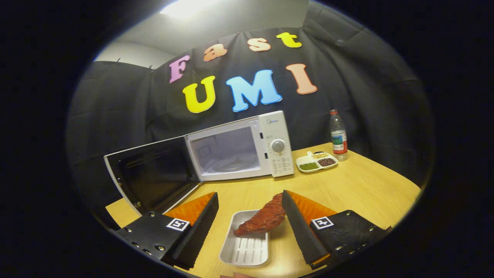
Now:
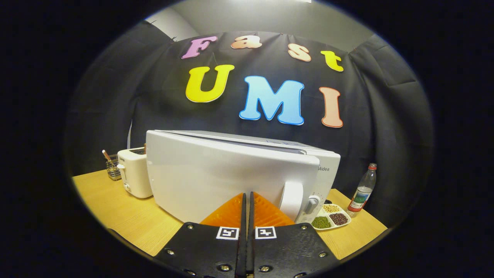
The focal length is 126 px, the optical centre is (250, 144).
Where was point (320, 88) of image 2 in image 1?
[286, 67]
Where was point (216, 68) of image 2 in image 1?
[201, 82]
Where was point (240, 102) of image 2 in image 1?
[230, 101]
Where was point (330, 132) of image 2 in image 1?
[308, 98]
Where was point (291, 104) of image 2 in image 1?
[267, 88]
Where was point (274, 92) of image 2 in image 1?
[251, 84]
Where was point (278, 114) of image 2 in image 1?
[260, 99]
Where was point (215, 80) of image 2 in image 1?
[206, 92]
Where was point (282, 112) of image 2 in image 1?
[263, 97]
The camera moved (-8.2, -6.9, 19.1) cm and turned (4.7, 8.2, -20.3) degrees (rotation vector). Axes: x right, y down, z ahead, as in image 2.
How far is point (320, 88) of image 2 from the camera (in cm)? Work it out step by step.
In image 1: (286, 67)
Lens distortion: too large to triangulate
Depth by eye ≈ 59.0 cm
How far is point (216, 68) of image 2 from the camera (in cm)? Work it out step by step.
In image 1: (201, 82)
Lens distortion: too large to triangulate
Depth by eye ≈ 62.3 cm
